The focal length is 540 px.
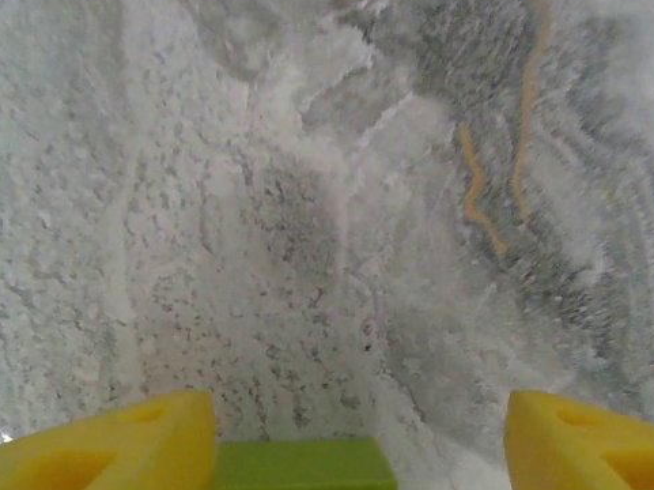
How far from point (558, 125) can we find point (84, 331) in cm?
10.6

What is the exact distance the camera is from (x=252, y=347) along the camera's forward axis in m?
0.108

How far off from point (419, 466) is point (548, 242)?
0.055 meters

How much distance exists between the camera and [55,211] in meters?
0.102

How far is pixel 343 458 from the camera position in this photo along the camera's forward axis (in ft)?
0.331

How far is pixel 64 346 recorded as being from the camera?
10.3cm

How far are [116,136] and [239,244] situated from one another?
0.031 metres

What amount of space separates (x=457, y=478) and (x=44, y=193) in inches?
3.97

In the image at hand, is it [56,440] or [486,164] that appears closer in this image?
[56,440]

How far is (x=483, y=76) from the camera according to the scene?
11.1cm

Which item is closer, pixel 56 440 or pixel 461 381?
pixel 56 440

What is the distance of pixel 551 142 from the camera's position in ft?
0.371

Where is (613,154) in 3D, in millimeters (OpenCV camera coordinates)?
(64, -20, 115)

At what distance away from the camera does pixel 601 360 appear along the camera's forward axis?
0.117m

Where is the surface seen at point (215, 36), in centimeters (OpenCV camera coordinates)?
(-2.2, -4.1, 10.4)

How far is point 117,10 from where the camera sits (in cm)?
10.2

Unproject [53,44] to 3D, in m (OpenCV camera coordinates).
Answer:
(-0.052, -0.038, 0.101)

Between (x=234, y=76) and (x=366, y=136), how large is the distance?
0.029m

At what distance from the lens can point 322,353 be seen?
0.358 feet
